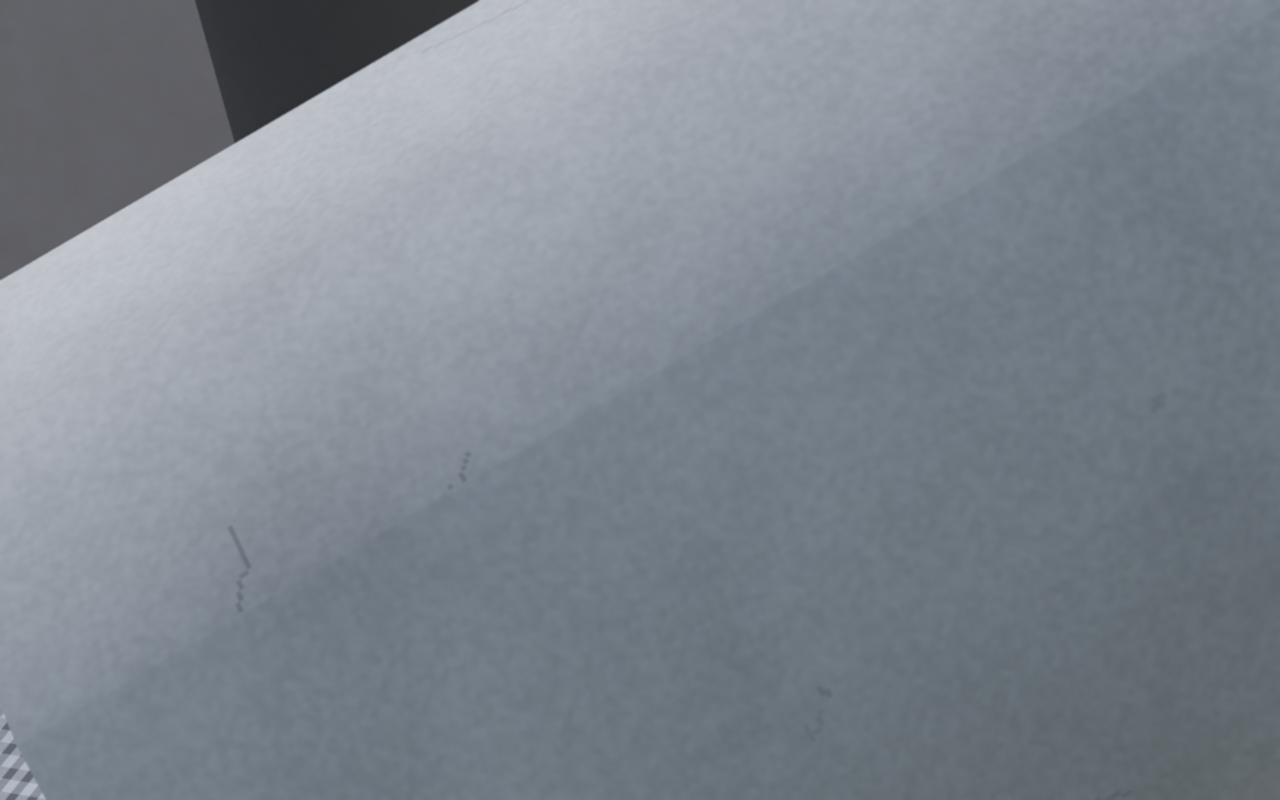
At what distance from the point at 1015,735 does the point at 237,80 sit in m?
0.111

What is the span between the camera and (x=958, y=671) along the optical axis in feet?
0.653

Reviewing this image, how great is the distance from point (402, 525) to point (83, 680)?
2.4 cm

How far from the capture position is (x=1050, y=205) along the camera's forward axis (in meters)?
0.201

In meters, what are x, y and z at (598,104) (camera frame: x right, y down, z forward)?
(-0.003, -0.021, 0.213)

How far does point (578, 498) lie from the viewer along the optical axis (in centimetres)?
20.0

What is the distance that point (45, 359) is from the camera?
220mm

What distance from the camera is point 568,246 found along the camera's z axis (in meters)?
0.208

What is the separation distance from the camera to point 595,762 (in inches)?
7.80

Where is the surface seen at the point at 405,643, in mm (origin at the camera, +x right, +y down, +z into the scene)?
(-15, 16, 200)

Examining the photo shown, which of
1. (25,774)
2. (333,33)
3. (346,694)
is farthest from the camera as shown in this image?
(25,774)

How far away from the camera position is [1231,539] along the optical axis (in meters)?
0.200

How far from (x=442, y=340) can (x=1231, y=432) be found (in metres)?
0.053

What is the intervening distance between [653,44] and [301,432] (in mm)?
37

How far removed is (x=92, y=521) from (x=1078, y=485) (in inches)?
2.63

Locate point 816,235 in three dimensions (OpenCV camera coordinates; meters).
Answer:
(0.012, -0.011, 0.203)

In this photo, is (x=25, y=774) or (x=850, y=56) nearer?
(x=850, y=56)

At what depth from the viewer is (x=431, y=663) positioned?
0.655ft

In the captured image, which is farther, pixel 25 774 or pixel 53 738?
pixel 25 774

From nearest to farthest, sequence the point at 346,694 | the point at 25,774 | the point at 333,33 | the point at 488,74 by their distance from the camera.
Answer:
the point at 346,694 → the point at 488,74 → the point at 333,33 → the point at 25,774

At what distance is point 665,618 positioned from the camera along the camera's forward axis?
0.653 ft

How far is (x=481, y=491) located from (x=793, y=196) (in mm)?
29

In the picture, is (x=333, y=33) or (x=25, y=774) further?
(x=25, y=774)
